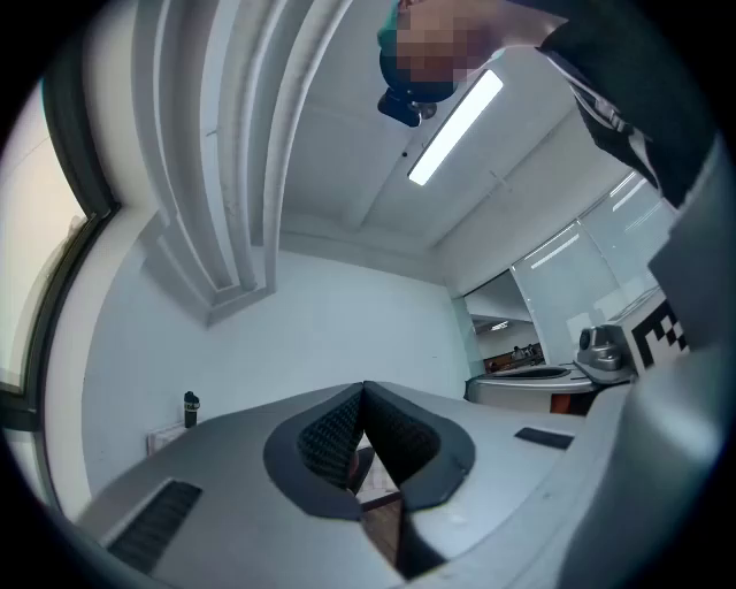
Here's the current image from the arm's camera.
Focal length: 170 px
The spot at (427, 220) has a depth from the camera of two hundred forty-five centimetres.
The depth of the spot at (235, 312) is one hundred twenty-one centimetres.
The estimated depth of the spot at (457, 345) from the camera is two hundred seven centimetres.
In the depth comparison of the spot at (377, 369) and the spot at (317, 236), the closer one is the spot at (377, 369).
The camera is separated from the spot at (516, 264) by one hundred eighty-two centimetres.
